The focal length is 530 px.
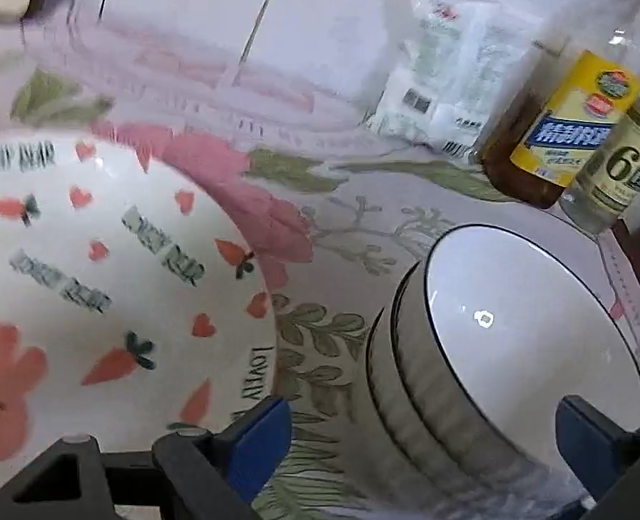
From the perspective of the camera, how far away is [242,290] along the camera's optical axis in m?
0.227

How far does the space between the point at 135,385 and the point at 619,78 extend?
433 mm

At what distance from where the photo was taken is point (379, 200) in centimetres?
39.2

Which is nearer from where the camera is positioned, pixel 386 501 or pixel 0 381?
pixel 0 381

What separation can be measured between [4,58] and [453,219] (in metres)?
0.388

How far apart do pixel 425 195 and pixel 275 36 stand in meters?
0.201

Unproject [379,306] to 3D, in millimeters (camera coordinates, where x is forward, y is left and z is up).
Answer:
(316, -35, -27)

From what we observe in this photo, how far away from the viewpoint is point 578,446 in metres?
0.110

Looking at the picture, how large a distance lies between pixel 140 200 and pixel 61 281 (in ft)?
0.184

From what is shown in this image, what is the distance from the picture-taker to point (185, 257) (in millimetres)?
243

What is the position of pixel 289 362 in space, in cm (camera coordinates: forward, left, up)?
(26.4, 1.6, -5.1)

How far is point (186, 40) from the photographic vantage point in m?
0.454

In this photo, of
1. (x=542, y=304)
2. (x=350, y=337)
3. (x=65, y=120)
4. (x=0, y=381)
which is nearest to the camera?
(x=0, y=381)

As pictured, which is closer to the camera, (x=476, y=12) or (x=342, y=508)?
(x=342, y=508)

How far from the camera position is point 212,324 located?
225 millimetres

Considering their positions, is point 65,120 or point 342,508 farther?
point 65,120

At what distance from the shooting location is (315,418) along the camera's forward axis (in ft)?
0.810

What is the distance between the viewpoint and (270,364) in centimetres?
19.8

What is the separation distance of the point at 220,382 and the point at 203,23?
0.364 meters

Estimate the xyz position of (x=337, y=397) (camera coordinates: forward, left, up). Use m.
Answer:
(0.260, -0.007, -0.068)

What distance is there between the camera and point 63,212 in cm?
24.1

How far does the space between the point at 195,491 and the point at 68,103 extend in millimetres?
339

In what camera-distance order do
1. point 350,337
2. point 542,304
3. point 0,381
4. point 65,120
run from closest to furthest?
point 0,381
point 542,304
point 350,337
point 65,120
